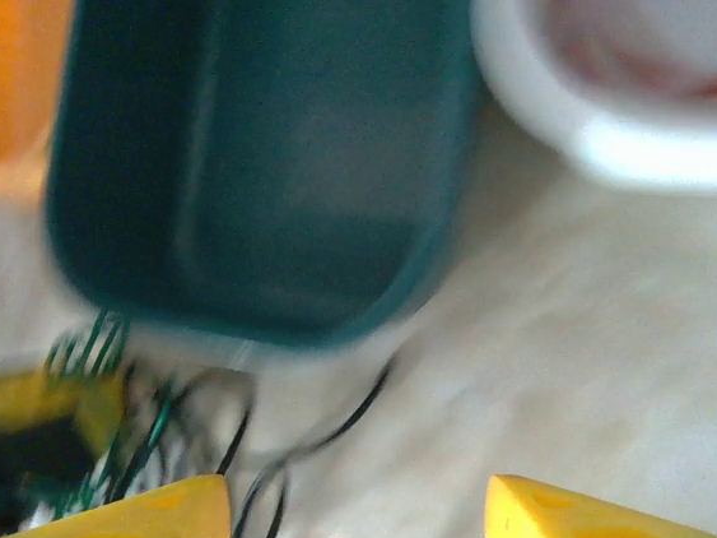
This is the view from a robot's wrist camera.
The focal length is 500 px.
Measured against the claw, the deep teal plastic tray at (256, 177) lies left.
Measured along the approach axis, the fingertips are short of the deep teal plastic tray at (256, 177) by 0.17 metres.
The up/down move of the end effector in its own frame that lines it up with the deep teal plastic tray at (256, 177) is 0.03 metres up.
